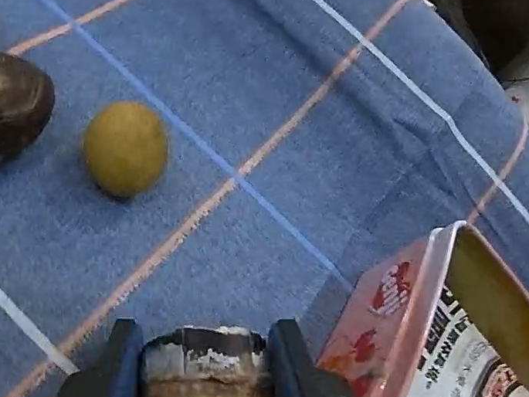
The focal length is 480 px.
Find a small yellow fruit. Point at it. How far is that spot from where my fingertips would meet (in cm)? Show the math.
Where the fingertips would meet: at (204, 342), depth ≈ 12.9 cm
Small yellow fruit: at (125, 149), depth ≈ 13.6 cm
Ahead = object depth - fingertip depth = 13.6 - 12.9 = 0.7 cm
Right of the fingertips ≈ -2.3 cm
Down from the fingertips ≈ -5.4 cm
Distance = sqrt(ahead^2 + right^2 + down^2) = sqrt(0.7^2 + (-2.3)^2 + (-5.4)^2) = 5.9 cm
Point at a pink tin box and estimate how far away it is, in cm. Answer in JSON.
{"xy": [382, 306], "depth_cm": 14.3}
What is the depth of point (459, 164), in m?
0.189
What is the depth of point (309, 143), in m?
0.193
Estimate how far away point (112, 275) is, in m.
0.135
